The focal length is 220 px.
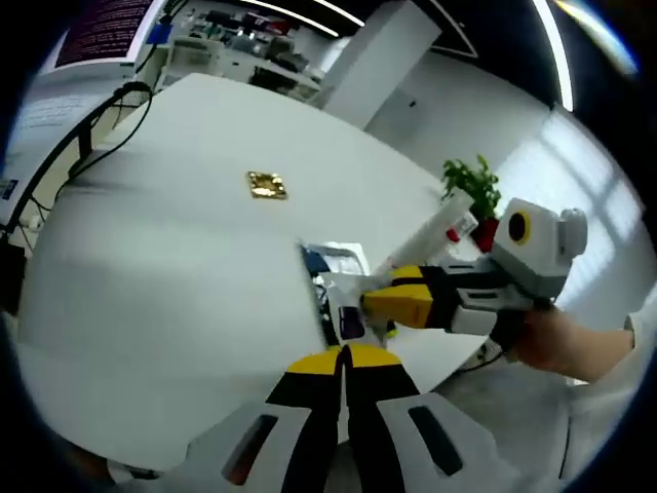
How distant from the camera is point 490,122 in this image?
1880 mm

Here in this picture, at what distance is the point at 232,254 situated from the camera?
0.233 m

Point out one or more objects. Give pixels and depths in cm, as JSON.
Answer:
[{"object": "white table", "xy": [175, 267], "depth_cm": 18.1}, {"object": "red-capped bottle", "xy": [453, 234], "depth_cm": 30.0}, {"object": "potted plant", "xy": [475, 189], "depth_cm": 86.1}, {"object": "sachet", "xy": [326, 259], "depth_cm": 30.4}, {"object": "blue label", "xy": [351, 321], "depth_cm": 13.7}, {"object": "white tube", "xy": [433, 230], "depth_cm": 27.7}]

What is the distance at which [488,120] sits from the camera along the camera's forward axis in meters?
1.900

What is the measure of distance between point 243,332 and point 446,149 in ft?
10.096

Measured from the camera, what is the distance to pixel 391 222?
513 millimetres

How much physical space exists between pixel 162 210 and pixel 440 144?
313.7 cm

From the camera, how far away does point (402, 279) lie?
0.158m

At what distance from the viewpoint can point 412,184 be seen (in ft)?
3.020

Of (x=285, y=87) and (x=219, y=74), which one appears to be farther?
(x=285, y=87)

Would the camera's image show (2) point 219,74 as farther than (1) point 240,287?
Yes

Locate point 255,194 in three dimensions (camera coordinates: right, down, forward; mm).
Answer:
(-120, -78, 316)

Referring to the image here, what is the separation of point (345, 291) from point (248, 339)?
11.1 centimetres

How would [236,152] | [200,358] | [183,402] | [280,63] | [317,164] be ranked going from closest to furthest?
[183,402] → [200,358] → [236,152] → [317,164] → [280,63]

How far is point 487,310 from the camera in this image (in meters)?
0.116

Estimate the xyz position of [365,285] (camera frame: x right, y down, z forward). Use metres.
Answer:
(0.025, 0.030, 0.162)

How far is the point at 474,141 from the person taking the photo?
209.3 centimetres

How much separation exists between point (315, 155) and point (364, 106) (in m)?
2.722
